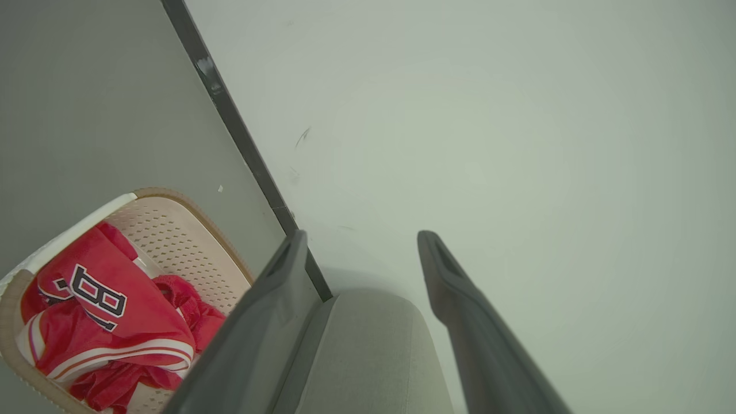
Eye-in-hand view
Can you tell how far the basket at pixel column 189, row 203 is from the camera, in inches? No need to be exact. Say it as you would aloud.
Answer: Fourteen inches.
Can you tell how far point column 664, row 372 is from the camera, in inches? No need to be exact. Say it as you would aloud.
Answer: Thirty inches.
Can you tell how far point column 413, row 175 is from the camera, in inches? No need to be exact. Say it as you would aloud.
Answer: Twenty-five inches.
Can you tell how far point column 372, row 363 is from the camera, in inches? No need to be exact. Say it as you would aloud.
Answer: Twenty-three inches.
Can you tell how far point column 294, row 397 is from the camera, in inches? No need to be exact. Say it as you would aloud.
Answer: Twenty-three inches.
